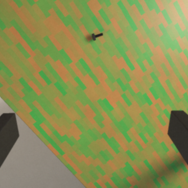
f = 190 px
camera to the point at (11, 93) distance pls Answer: It's about 39.6 cm away.
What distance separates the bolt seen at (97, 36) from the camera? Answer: It's about 39.2 cm away.
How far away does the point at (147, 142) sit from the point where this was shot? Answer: 48.1 cm from the camera.
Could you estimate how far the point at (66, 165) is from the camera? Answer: About 45.6 cm.
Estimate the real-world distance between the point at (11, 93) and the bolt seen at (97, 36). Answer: Roughly 21.3 cm in a straight line.
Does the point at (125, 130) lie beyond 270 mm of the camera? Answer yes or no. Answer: Yes.
